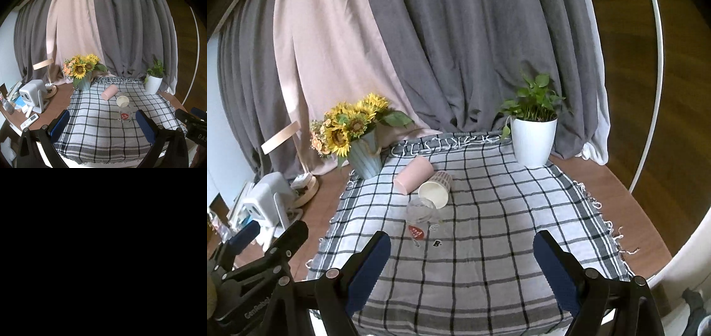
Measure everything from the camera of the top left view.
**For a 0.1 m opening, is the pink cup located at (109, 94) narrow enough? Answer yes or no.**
Yes

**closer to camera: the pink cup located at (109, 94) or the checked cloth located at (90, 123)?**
checked cloth

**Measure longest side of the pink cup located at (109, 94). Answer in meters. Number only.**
0.124

